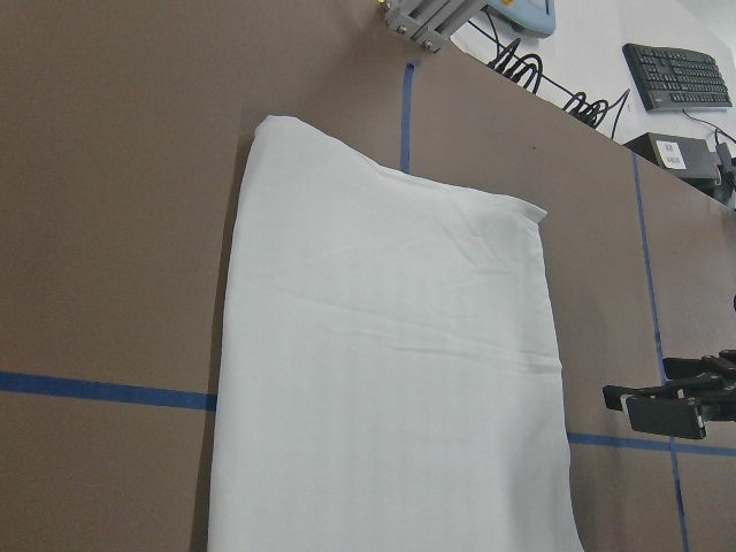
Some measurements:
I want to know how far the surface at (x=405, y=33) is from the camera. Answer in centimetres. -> about 53.5 cm
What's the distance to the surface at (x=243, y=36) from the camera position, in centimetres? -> about 43.2 cm
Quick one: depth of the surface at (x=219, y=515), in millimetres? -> about 319 mm
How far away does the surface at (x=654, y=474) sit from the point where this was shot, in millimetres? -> about 585 mm
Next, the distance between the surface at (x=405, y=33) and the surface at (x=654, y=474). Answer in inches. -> about 21.2 in
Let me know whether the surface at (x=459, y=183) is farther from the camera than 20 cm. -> yep
